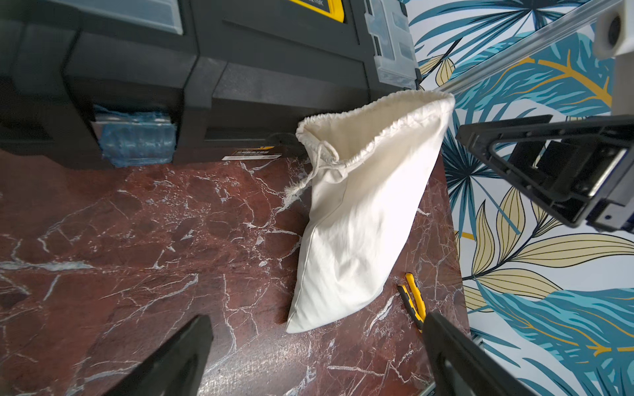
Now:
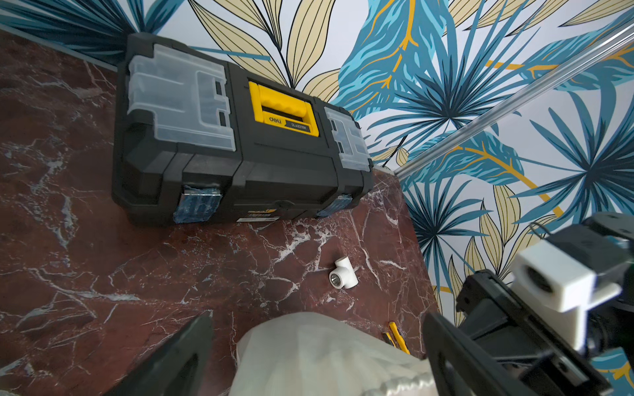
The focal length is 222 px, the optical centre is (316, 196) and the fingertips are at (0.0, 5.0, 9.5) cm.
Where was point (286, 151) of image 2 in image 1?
[285, 43]
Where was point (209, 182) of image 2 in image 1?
[142, 100]
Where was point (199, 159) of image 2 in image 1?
[97, 46]
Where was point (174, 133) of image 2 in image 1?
out of view
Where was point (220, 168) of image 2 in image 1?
[153, 71]
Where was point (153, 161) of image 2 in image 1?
out of view
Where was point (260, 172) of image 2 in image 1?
[238, 82]
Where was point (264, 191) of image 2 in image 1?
[253, 119]
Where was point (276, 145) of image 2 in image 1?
[266, 29]
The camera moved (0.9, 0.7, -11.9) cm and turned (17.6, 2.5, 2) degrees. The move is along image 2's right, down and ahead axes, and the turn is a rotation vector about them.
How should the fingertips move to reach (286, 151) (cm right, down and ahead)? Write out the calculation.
Same point in image 1: (285, 43)
Lens distortion: small, but non-square pixels can throw off triangulation
Depth by eye ≈ 32.7 cm
Right of the camera ≈ -4.4 cm
Down from the camera ≈ -6.3 cm
Offset = (right, down, depth) - fingertips = (-4.4, -6.3, 32.7) - (0.0, 5.0, 9.5) = (-4.4, -11.3, 23.2) cm
Is that point where the fingertips would close? no
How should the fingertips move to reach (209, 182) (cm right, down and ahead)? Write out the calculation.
Same point in image 1: (142, 100)
Lens distortion: small
Without the rotation = (142, 100) rotated by (-17.6, -2.5, -2) degrees = (138, 177)
Shift in x = 138 - 209 = -71 px
Pixels from centre = 138 - 316 = -178 px
Depth = (focal length × move right - pixels from centre × move ahead) / shift = (222 × 0.9 - (-178) × (-11.9)) / (-71) = (199.8 - 2118.2) / (-71) = -1918.4 / (-71) = 27.0 cm
Right of the camera = (x - centre x) × depth / focal length = (209 - 316) × 27.0 / 222 = -13.0 cm
Down from the camera = (y - centre y) × depth / focal length = (182 - 196) × 27.0 / 222 = -1.7 cm
Offset = (right, down, depth) - fingertips = (-13.0, -1.7, 27.0) - (0.0, 5.0, 9.5) = (-13.0, -6.7, 17.5) cm
Is that point where the fingertips would close? no
